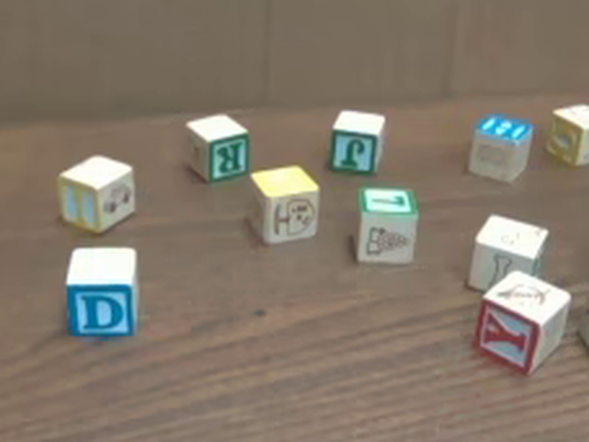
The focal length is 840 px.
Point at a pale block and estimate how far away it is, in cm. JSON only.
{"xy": [523, 303], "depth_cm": 37.2}
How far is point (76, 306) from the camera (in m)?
0.38
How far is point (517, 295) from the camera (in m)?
0.38
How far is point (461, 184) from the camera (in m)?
0.54
